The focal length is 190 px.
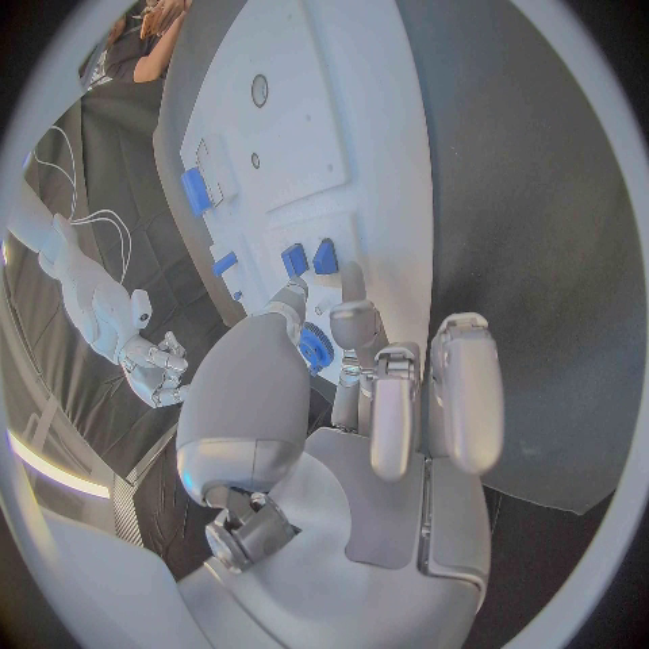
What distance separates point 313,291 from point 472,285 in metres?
0.15

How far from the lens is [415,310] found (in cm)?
12.4

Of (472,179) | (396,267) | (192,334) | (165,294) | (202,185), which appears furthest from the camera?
(192,334)

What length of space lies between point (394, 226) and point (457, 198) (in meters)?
0.04

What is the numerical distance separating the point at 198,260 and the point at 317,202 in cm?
57.4

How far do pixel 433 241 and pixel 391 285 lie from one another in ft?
0.13

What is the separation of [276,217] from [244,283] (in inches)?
6.25

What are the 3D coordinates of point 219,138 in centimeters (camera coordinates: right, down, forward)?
(-12.3, -17.2, 14.5)

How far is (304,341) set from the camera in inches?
8.78

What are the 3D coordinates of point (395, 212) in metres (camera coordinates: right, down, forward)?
(0.041, -0.055, 0.098)

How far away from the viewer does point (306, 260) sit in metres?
0.17

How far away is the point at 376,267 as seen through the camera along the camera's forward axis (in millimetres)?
127

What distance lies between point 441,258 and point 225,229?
0.974 ft

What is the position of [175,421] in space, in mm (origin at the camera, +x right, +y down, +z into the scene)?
(-954, 473, 855)

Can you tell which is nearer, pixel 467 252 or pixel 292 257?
pixel 467 252

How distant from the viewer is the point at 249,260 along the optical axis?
0.795ft

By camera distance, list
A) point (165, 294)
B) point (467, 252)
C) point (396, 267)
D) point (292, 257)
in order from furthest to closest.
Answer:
point (165, 294) > point (292, 257) > point (396, 267) > point (467, 252)

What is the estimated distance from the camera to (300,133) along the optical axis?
0.327 feet

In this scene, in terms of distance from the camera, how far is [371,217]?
10.9 cm

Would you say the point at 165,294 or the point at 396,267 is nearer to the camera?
the point at 396,267

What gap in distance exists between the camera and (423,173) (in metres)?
0.08

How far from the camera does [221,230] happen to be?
26.7cm

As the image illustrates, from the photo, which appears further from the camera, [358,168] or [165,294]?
[165,294]
